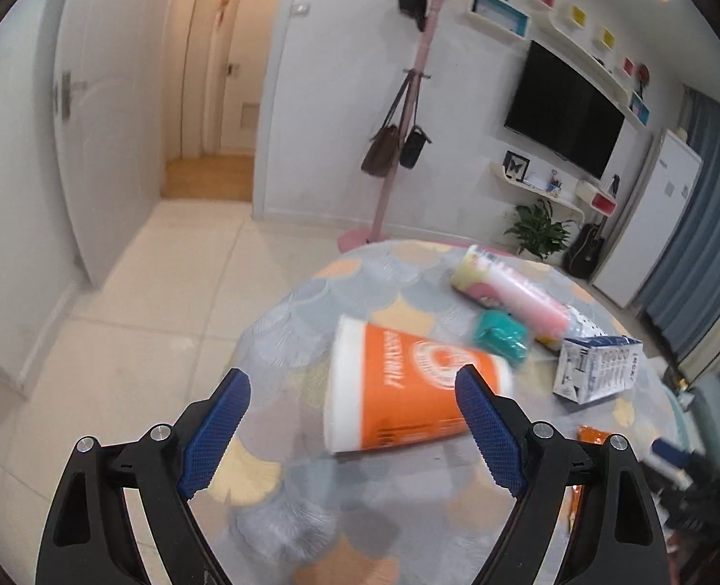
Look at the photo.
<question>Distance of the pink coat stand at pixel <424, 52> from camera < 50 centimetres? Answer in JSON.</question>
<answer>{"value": false}</answer>
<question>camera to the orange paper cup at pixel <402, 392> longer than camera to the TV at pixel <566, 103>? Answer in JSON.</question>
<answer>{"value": false}</answer>
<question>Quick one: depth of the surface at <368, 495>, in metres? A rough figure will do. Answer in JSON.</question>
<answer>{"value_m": 0.15}</answer>
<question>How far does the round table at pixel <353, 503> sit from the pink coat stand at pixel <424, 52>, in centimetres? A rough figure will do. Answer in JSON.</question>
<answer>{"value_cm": 146}</answer>
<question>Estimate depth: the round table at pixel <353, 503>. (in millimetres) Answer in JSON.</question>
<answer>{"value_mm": 142}</answer>
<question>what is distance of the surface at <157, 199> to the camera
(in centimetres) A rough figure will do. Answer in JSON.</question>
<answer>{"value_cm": 164}</answer>
